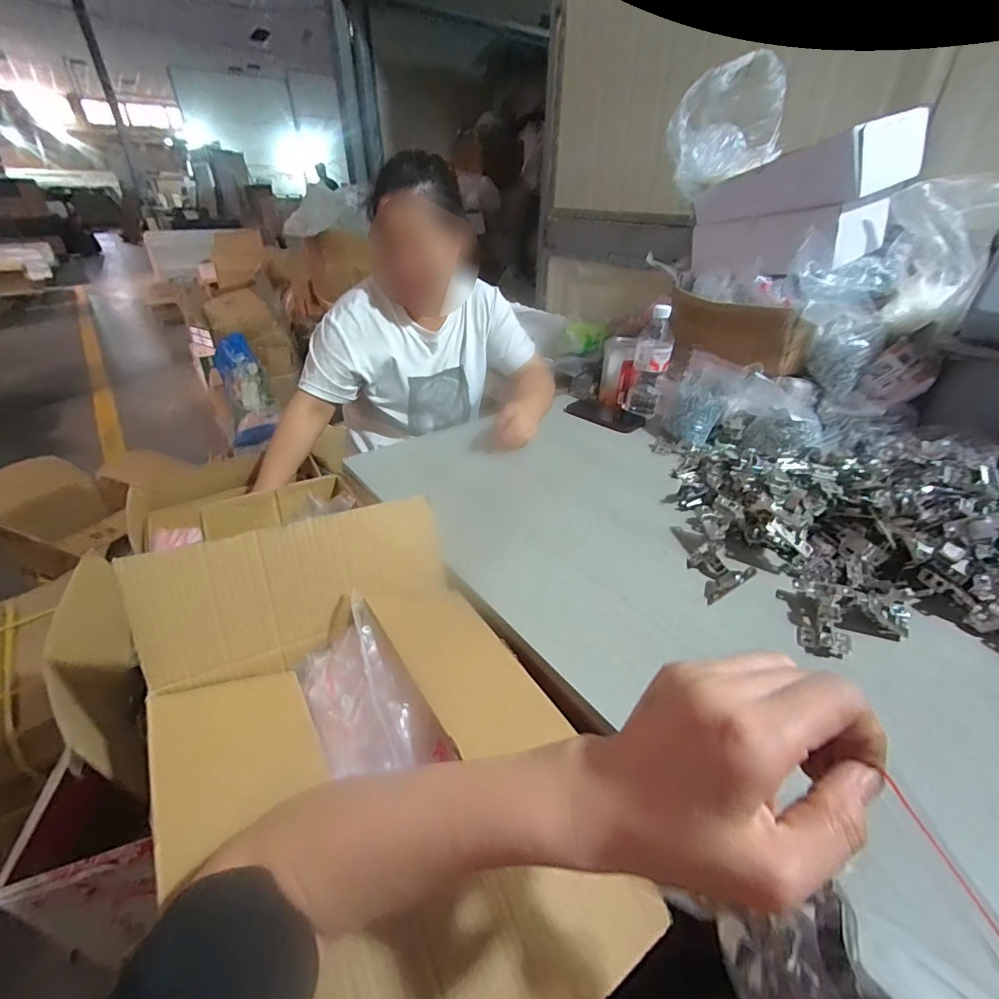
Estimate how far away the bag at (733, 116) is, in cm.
89.0
